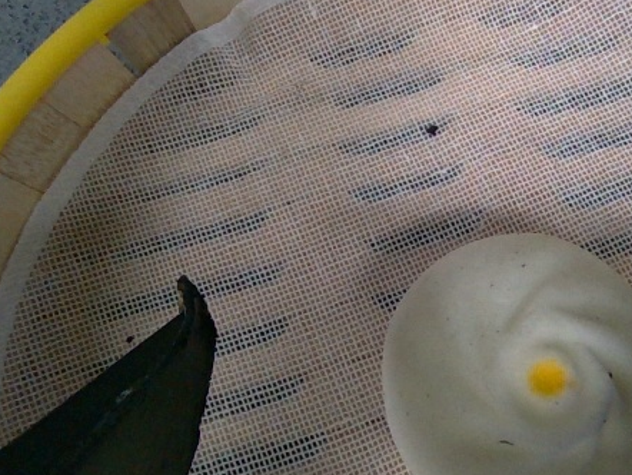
Can the camera see the bun right now? Yes or no?
=> Yes
